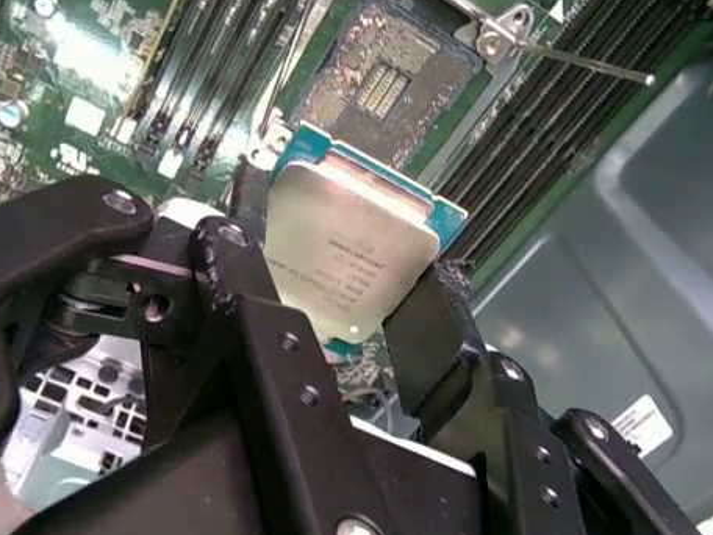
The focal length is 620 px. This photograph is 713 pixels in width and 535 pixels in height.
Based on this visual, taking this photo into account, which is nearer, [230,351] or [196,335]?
[230,351]

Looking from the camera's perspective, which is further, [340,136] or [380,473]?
[340,136]

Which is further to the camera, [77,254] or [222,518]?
[77,254]

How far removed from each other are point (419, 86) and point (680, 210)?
0.327ft

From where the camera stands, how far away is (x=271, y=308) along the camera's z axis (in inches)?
3.55

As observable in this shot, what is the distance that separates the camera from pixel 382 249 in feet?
0.48

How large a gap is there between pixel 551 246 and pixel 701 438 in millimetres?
109

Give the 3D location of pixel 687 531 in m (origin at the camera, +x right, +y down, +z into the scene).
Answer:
(0.051, 0.041, 0.100)

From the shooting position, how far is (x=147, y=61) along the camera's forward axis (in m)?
0.23

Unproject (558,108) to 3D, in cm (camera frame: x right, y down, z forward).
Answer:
(7.6, -6.0, 24.4)

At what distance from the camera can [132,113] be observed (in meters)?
0.23

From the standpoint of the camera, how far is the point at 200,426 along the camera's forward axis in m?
0.07

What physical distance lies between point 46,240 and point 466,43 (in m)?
0.19

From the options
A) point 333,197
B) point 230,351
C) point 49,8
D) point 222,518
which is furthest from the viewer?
point 49,8

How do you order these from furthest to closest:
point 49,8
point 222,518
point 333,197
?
point 49,8 → point 333,197 → point 222,518

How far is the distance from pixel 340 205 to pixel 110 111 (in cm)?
14.1

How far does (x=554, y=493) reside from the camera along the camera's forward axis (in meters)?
0.09

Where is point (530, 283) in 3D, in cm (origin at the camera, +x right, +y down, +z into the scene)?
(7.2, 0.7, 26.5)

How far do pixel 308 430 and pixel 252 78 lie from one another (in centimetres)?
18.6

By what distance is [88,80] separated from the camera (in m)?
0.23

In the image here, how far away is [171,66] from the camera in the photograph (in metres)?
0.23

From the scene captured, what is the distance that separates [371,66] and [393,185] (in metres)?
0.11

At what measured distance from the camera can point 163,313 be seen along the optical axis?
4.07 inches
